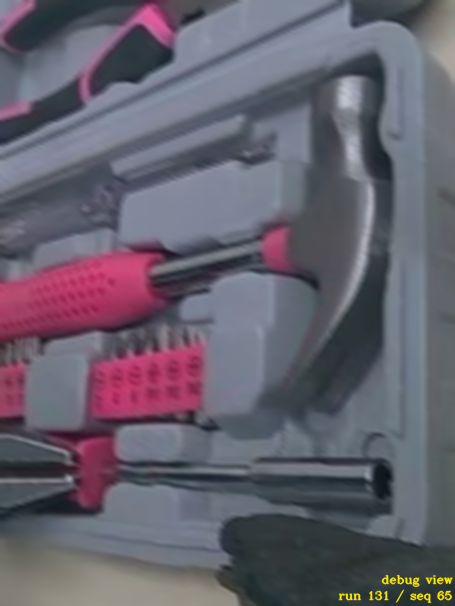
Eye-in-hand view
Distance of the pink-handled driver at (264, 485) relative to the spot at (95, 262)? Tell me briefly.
Somewhere around 93 mm.
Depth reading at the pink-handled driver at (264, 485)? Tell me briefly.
214 mm or so.
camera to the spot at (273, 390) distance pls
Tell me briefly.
Approximately 218 mm.
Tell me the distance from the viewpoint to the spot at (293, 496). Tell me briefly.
Somewhere near 208 mm.
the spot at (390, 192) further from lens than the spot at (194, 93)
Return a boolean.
False
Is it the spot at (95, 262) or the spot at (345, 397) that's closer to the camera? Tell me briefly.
That would be the spot at (345, 397).
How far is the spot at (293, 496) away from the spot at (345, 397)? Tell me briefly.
That's roughly 26 mm.
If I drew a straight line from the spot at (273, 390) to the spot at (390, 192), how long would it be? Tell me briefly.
They're about 54 mm apart.
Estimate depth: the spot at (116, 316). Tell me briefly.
264 mm, roughly.
